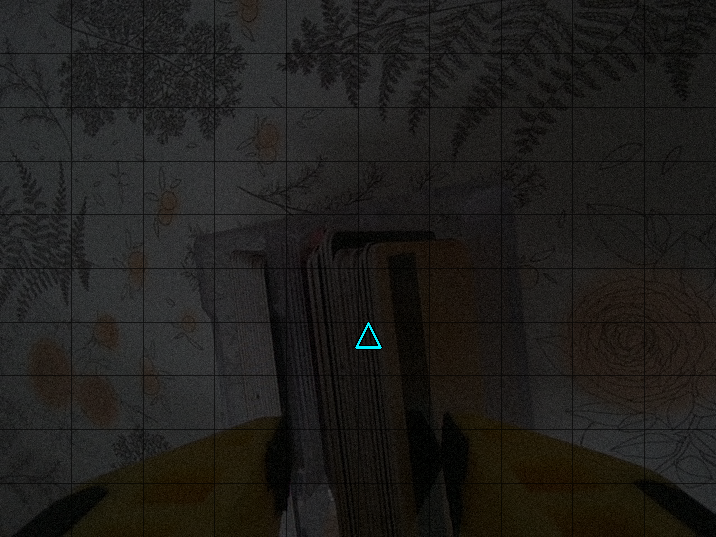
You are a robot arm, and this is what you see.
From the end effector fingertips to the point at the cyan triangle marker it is 2.2 cm.
